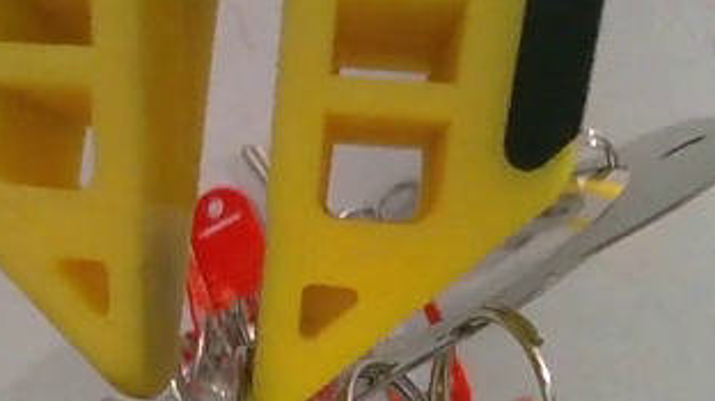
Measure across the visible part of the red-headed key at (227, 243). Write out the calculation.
Real span: about 3.7 cm
Edges: (224, 309), (231, 186)
Apparent span = sqrt((231 - 224)^2 + (309 - 186)^2) = 123 px
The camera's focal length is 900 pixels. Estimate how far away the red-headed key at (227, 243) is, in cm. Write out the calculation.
Depth = focal length * real span / apparent span = 900 * 3.7 / 123 = 27.1 cm
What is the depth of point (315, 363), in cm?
8.2
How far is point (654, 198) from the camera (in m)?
0.245
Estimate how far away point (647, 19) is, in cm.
25.8
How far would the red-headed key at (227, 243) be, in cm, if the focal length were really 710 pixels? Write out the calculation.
Depth = focal length * real span / apparent span = 710 * 3.7 / 123 = 21.4 cm
